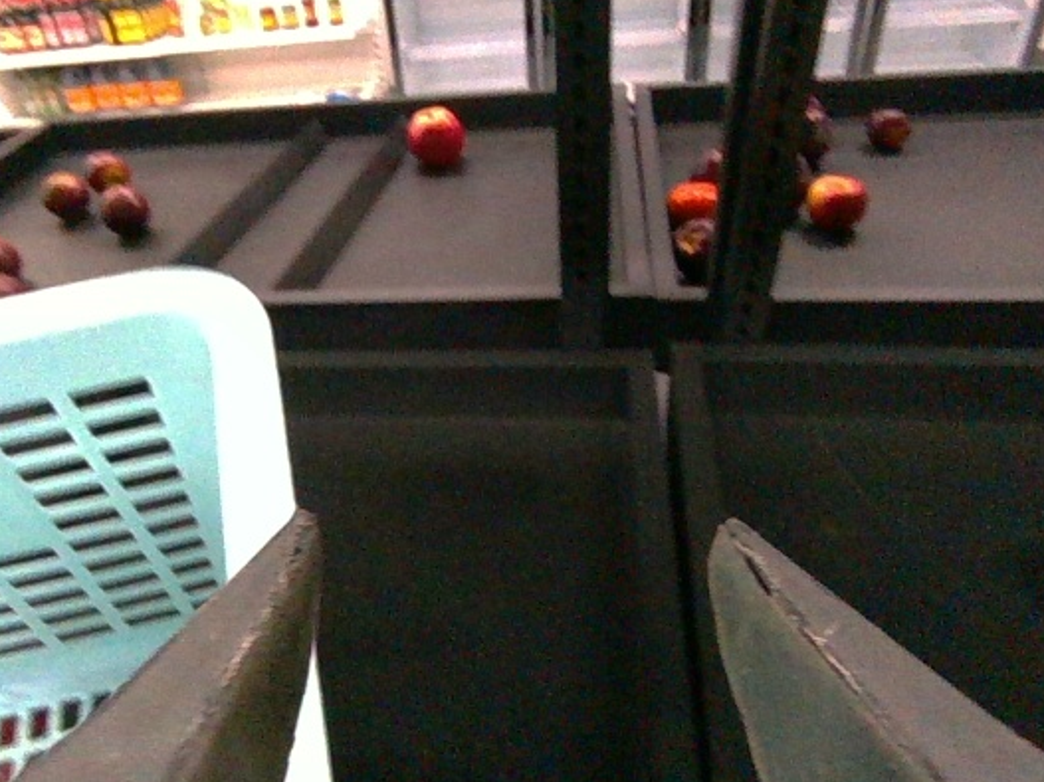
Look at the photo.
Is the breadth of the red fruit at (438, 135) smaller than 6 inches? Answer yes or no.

yes

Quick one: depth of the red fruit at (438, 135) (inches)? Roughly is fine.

The red fruit at (438, 135) sits about 54 inches away.

